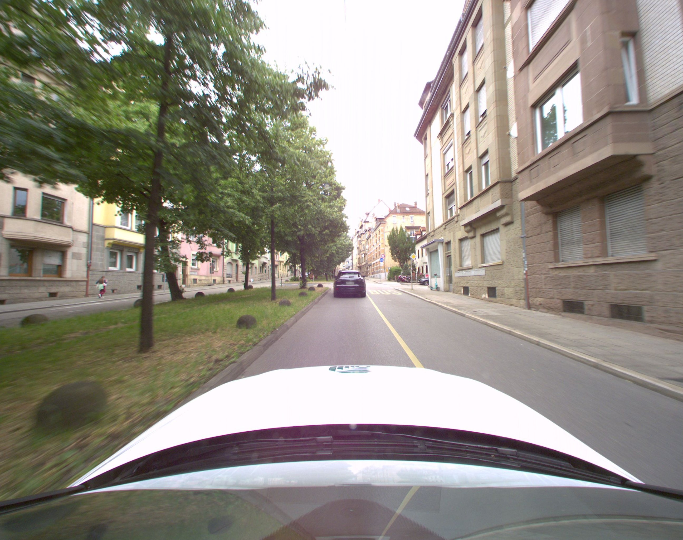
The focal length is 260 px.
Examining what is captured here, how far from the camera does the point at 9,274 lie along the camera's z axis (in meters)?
13.8

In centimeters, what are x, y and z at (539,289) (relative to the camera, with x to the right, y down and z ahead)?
(673, 74, 892)

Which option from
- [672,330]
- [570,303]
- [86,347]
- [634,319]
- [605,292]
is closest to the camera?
[86,347]

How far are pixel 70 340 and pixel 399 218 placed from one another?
52998 mm

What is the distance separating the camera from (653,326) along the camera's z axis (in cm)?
554

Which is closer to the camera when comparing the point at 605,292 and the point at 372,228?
the point at 605,292

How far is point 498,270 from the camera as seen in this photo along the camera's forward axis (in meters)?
11.3

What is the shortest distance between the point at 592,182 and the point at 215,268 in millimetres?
37582

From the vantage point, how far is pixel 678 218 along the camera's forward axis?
5.10 metres

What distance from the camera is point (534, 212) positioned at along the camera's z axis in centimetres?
904

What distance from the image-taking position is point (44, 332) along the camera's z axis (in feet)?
18.7

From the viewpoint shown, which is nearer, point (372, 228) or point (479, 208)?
point (479, 208)

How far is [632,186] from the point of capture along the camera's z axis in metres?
6.09

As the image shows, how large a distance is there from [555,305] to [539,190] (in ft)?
11.9

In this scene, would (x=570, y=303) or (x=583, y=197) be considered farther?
(x=570, y=303)

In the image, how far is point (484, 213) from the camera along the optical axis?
11.6 meters

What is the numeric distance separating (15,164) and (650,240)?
10694mm

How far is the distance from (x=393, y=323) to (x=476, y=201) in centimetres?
830

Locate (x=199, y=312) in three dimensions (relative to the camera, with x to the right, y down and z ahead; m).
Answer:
(-4.68, 1.38, 8.14)

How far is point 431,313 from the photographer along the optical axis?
30.9ft

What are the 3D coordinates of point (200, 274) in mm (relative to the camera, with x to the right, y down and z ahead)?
(-17885, 693, 31255)

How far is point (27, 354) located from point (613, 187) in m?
12.4

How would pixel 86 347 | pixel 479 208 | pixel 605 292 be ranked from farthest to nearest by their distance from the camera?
pixel 479 208 → pixel 605 292 → pixel 86 347
